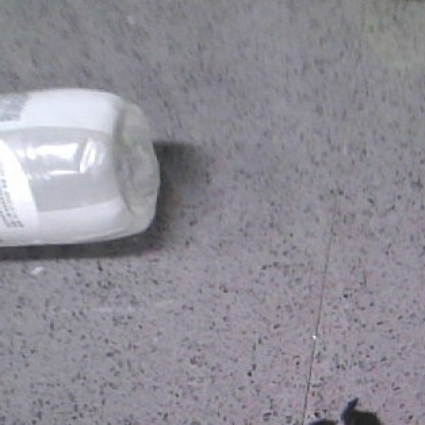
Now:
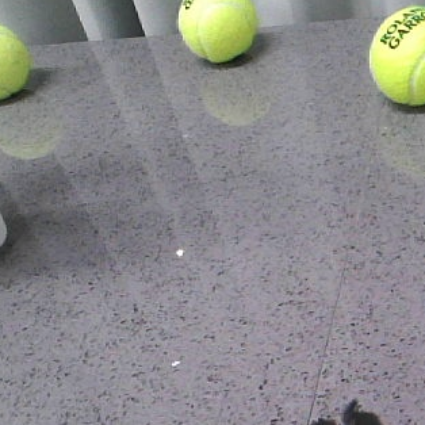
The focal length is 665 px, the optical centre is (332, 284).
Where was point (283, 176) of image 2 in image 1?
[255, 87]
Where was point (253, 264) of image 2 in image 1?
[229, 211]
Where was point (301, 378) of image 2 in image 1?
[292, 363]
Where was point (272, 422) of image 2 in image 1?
[265, 417]
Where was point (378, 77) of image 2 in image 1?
out of view
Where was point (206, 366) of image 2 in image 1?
[187, 345]
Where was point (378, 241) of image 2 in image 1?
[369, 185]
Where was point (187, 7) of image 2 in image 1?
out of view
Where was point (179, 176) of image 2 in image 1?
[131, 82]
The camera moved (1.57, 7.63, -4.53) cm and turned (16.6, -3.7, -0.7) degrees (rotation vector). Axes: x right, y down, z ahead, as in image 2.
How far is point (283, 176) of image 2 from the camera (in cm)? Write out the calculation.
In image 1: (255, 87)
Lens distortion: small
Corrected for the turn = (255, 87) rotated by (-16.6, 3.7, 0.7) degrees = (302, 285)
Disparity in y = 285 - 176 = 109 px
Pixels from centre = 285 - 284 = 1 px
Depth = (focal length · move down - pixels from centre · move ahead) / disparity = (665 · 7.63 - 1 · (-4.53)) / 109 = (5073.95 - (-4.53)) / 109 = 5078.48 / 109 = 46.6 cm
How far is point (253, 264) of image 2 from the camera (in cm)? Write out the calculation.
In image 1: (229, 211)
Lens distortion: small
Corrected for the turn = (229, 211) rotated by (-16.6, 3.7, 0.7) degrees = (272, 404)
Disparity in y = 404 - 264 = 140 px
Pixels from centre = 404 - 284 = 120 px
Depth = (focal length · move down - pixels from centre · move ahead) / disparity = (665 · 7.63 - 120 · (-4.53)) / 140 = (5073.95 - (-543.6)) / 140 = 5617.55 / 140 = 40.1 cm
